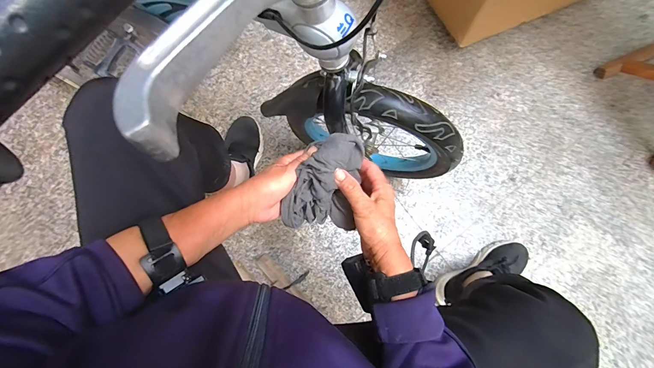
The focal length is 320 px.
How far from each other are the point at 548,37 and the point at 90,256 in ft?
3.70

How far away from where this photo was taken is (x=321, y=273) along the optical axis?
767mm

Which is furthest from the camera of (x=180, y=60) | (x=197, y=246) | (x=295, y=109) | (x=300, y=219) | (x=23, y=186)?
(x=23, y=186)

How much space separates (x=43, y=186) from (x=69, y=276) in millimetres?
663

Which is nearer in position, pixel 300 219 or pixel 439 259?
pixel 300 219

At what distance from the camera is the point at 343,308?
75.2 centimetres

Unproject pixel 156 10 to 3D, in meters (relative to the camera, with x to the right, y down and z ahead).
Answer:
(-0.288, -0.293, 0.543)

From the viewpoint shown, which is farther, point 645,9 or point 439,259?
point 645,9

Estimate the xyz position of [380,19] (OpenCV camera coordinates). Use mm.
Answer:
(144, -442, 865)

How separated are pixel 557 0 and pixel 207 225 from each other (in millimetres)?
999

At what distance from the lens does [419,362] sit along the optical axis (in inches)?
12.20

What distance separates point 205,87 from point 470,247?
2.530 ft

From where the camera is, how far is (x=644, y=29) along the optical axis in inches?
35.56

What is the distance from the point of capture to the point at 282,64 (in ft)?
2.78

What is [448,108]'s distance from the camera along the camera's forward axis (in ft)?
2.78

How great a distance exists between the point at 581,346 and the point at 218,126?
2.576 ft

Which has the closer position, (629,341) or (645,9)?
(629,341)

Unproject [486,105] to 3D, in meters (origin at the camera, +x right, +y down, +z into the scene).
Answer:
(0.423, -0.209, 0.849)

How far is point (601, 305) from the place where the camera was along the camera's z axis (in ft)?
2.56

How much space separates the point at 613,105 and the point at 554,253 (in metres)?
0.45

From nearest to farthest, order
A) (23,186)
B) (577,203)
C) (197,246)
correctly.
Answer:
(197,246)
(23,186)
(577,203)

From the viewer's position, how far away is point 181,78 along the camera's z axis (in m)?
0.07

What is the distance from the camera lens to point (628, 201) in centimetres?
82.1
